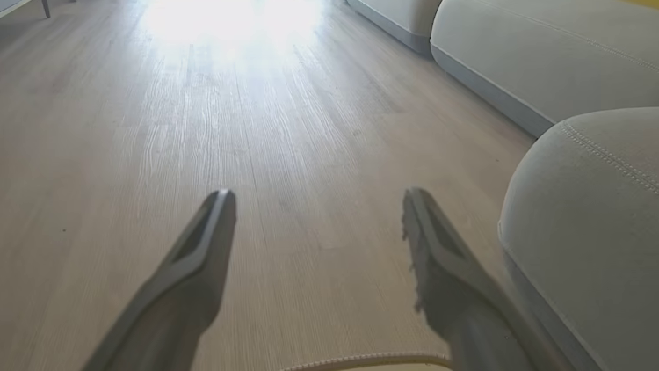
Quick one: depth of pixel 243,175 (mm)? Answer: 1041
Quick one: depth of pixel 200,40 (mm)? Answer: 1899
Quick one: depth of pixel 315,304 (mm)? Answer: 739
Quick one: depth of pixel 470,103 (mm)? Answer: 1471
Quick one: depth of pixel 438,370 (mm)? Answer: 492
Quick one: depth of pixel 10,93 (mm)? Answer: 1353
